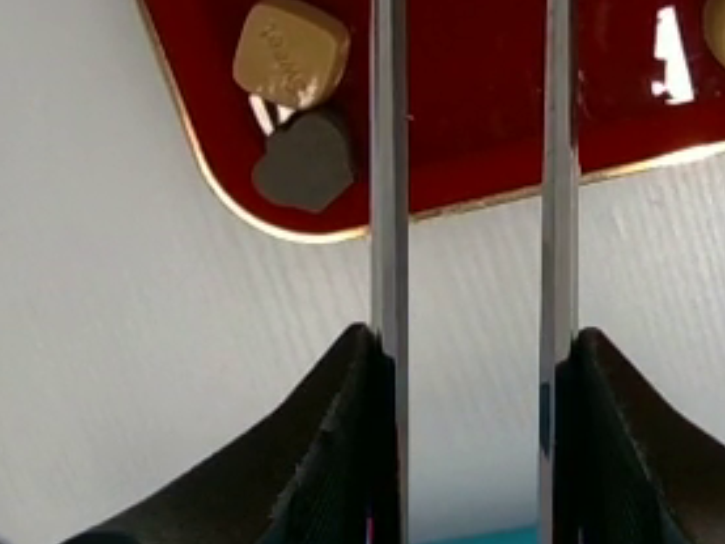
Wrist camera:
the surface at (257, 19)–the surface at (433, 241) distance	0.077 m
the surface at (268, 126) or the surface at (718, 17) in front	the surface at (718, 17)
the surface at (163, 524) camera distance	0.085 m
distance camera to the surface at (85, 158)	0.302 m
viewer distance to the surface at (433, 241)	0.290 m
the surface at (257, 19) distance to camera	0.264 m
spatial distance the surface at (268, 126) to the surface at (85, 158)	0.058 m
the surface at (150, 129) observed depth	0.294 m
